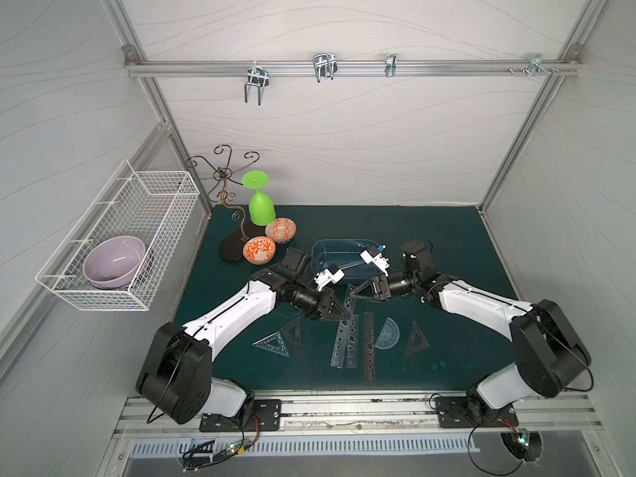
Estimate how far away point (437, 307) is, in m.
0.659
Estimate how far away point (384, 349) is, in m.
0.869
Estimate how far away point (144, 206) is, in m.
0.799
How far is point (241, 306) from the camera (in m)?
0.530
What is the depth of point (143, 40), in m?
0.796
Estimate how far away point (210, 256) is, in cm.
108.3
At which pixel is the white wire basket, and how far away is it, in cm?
(119, 254), 62.4 cm
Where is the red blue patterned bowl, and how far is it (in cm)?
(283, 230), 114.5 cm
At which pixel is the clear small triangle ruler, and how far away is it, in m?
(274, 342), 0.877 m
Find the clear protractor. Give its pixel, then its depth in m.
(390, 333), 0.890 m
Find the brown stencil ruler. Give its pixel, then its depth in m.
(369, 317), 0.925 m
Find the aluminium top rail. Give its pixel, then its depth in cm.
(134, 69), 78.6 cm
